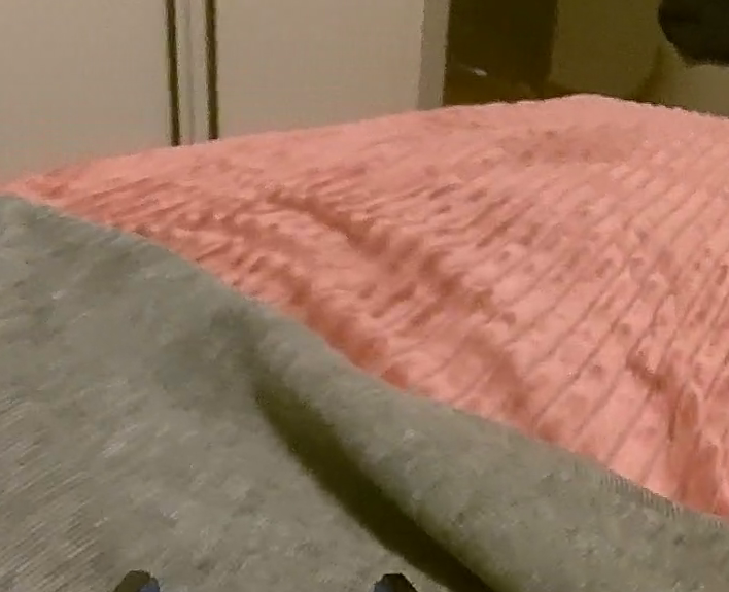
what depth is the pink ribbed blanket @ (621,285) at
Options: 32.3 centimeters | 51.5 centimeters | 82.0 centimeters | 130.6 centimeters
32.3 centimeters
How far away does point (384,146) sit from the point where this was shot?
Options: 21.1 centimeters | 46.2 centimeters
46.2 centimeters
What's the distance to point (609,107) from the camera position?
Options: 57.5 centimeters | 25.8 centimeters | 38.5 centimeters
57.5 centimeters
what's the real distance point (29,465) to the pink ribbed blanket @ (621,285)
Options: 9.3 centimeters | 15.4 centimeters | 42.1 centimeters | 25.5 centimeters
25.5 centimeters
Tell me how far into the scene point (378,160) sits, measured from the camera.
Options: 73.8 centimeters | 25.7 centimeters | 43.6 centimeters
43.6 centimeters
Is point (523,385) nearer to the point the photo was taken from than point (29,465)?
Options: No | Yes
No
